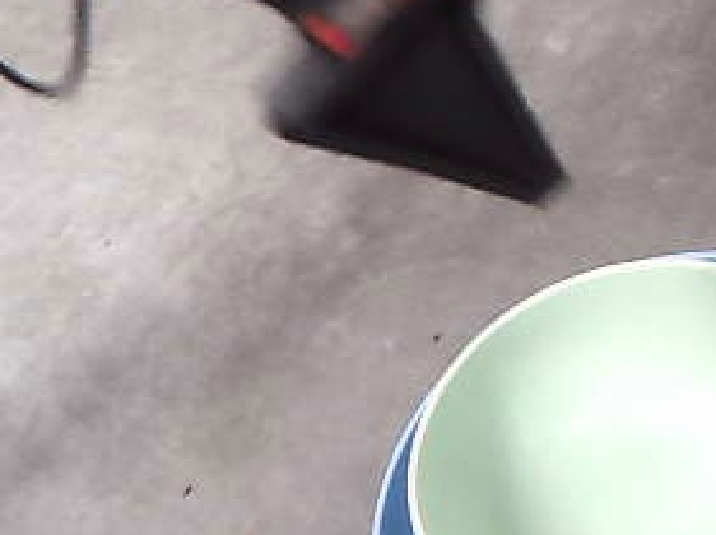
[INFO] camera proximity the surface at (421, 286) vs the bowl at (643, 454): The bowl at (643, 454).
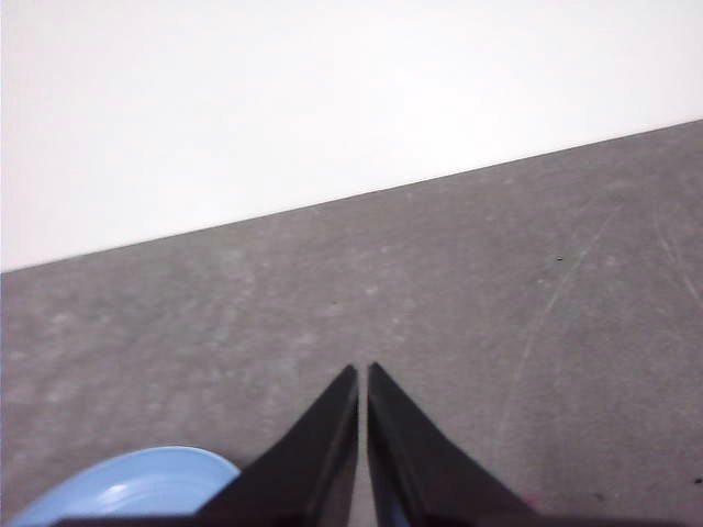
[INFO] camera proximity the plate at (133, 488) vs the surface at (229, 69): The plate at (133, 488).
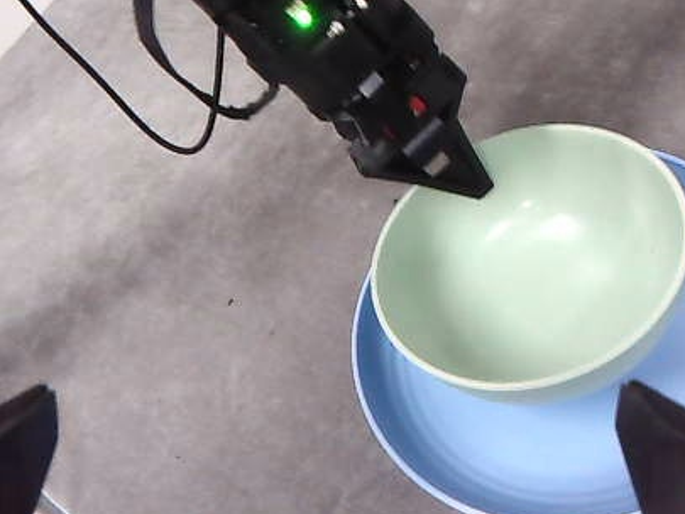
[INFO] camera proximity the bowl at (535, 261) vs the surface at (142, 453): The bowl at (535, 261).
